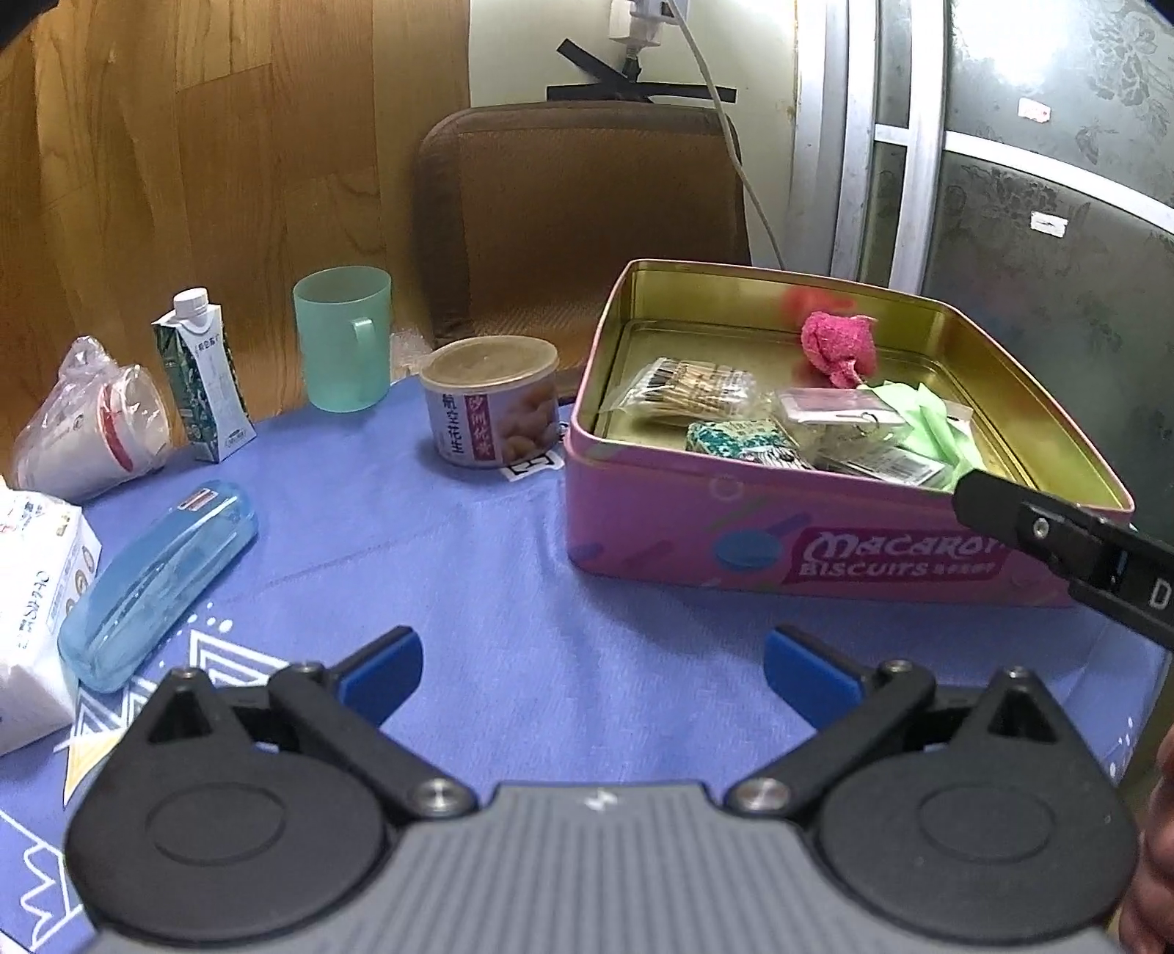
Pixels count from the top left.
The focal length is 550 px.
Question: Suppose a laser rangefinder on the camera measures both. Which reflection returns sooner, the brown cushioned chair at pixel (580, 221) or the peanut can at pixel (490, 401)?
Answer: the peanut can

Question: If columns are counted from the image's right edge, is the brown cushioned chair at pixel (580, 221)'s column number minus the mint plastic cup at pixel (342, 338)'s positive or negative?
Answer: negative

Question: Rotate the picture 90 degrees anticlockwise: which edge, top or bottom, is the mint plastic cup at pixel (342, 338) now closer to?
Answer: bottom

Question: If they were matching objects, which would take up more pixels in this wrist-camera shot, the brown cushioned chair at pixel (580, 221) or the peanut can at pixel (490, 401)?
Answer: the peanut can

